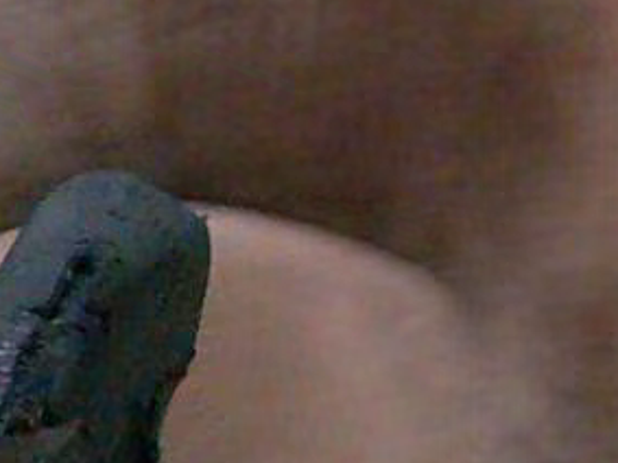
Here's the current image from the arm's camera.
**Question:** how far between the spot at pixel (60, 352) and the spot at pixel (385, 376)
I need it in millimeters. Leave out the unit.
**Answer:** 661

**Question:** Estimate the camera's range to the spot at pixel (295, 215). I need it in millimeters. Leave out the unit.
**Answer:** 900

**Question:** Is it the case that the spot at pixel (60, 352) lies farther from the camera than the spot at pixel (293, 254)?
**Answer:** No

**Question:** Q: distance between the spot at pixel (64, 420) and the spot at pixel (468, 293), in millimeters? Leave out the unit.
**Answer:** 686

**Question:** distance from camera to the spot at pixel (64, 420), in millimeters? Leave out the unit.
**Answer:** 69

